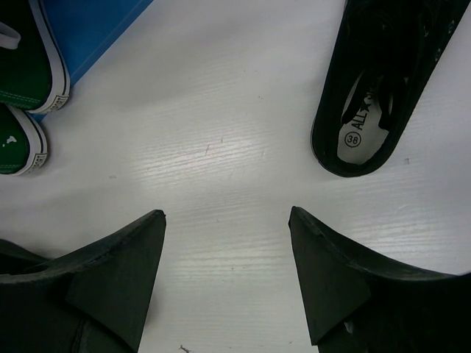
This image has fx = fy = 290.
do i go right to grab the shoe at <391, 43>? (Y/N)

Y

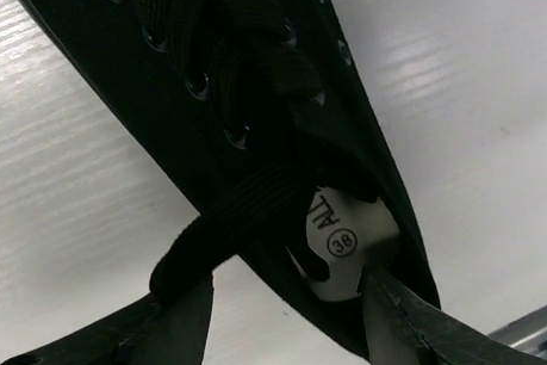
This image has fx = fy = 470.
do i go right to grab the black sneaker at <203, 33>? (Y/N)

N

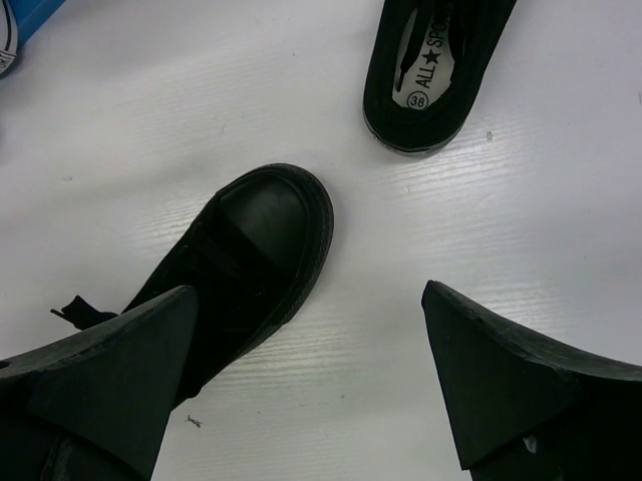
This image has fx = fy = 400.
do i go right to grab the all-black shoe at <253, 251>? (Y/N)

N

